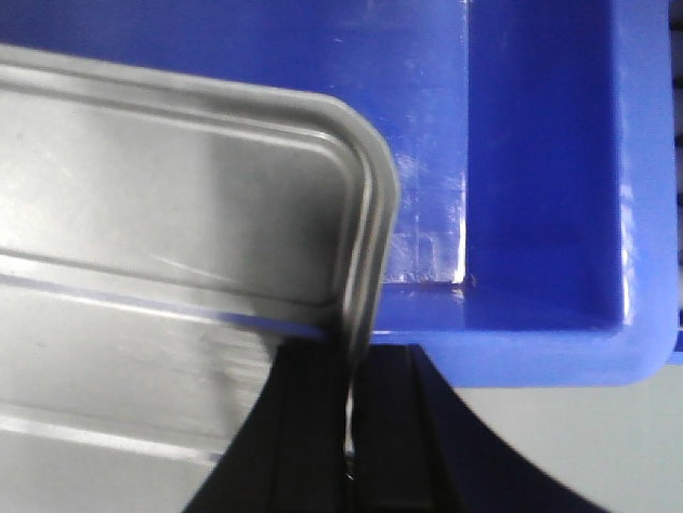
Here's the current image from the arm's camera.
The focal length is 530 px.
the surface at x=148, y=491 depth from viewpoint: 200 millimetres
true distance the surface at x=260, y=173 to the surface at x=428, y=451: 64 millimetres
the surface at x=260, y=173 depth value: 112 millimetres
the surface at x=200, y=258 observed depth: 120 millimetres
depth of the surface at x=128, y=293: 124 millimetres
